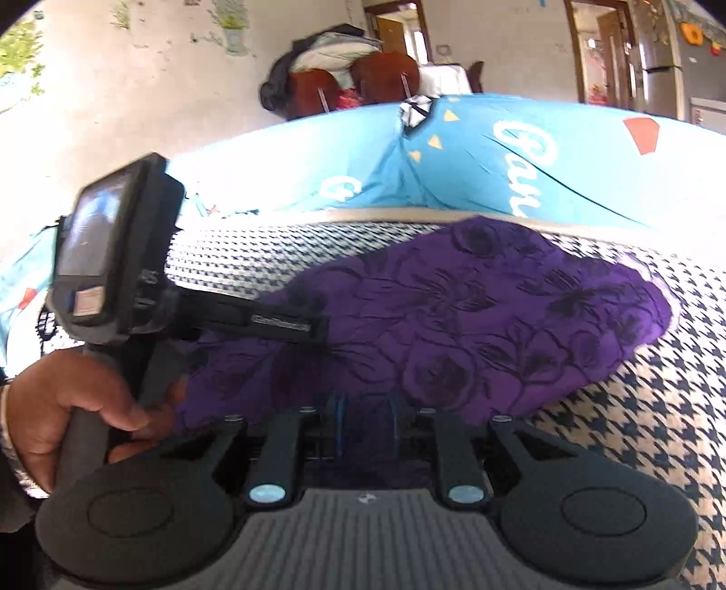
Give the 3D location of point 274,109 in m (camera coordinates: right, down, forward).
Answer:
(-0.515, -1.155, 1.607)

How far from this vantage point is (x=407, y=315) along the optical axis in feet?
0.753

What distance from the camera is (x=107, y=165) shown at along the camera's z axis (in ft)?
3.008

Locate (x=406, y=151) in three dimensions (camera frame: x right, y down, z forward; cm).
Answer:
(5.9, -23.7, 44.9)

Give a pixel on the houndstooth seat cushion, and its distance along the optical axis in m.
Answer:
(635,430), 0.154 m

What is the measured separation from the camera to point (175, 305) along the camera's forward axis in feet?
0.485

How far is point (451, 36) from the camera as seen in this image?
9.558ft

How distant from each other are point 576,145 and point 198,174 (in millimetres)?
764

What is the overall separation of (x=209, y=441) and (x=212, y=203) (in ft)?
2.457

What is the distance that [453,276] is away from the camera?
0.252m

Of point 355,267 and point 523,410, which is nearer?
point 523,410

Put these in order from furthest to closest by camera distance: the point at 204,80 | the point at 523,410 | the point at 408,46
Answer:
the point at 408,46
the point at 204,80
the point at 523,410

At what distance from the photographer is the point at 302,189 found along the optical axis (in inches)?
22.05

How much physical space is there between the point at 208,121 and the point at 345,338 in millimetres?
1613

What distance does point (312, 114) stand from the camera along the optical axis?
158.1 cm

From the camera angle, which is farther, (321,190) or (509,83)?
(509,83)

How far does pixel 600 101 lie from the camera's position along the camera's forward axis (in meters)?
2.998

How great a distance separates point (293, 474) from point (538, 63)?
4.380m
